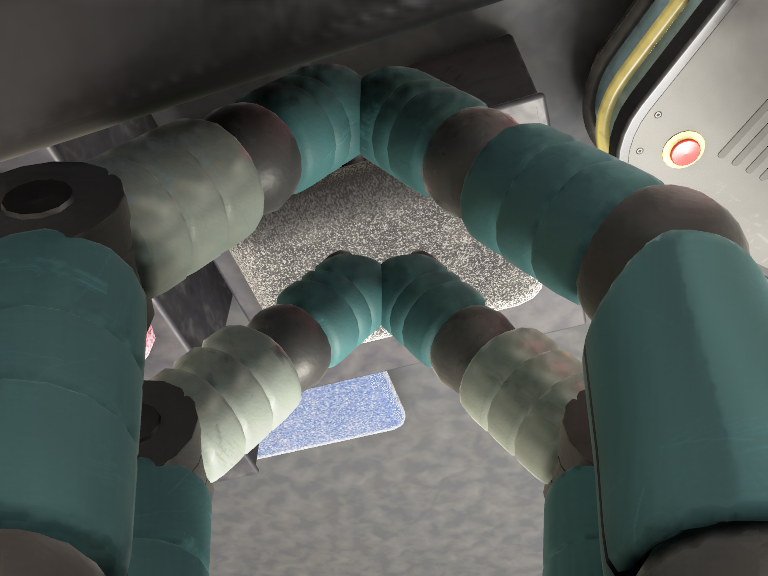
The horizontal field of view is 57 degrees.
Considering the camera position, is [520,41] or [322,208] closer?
[322,208]

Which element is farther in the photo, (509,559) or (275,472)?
(509,559)

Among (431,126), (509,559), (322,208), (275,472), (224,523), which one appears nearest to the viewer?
(431,126)

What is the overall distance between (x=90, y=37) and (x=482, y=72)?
2.850 ft

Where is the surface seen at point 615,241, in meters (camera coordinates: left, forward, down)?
(-0.025, 0.077, -0.005)

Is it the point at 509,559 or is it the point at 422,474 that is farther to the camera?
the point at 509,559

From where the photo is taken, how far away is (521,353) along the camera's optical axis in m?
0.112

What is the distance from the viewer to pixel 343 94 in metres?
0.105

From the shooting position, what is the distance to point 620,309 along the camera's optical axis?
68 millimetres

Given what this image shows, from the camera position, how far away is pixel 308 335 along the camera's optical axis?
0.118m

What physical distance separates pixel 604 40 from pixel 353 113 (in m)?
0.978

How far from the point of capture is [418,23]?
8.0 cm

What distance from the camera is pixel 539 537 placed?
1765 millimetres

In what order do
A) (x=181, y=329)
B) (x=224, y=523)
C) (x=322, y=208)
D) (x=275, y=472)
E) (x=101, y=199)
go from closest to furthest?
1. (x=101, y=199)
2. (x=322, y=208)
3. (x=181, y=329)
4. (x=275, y=472)
5. (x=224, y=523)

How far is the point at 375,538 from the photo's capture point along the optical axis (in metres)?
1.756

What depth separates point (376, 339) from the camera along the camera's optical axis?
0.970 meters

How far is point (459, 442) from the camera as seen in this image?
1.525 metres

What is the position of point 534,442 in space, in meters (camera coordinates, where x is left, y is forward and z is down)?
(-0.022, 0.105, 0.023)

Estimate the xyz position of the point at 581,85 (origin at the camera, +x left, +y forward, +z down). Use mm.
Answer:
(-285, 1019, -292)

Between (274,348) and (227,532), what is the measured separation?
175.9 centimetres

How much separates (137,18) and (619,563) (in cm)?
7.1

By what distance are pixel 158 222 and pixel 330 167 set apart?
0.033 meters
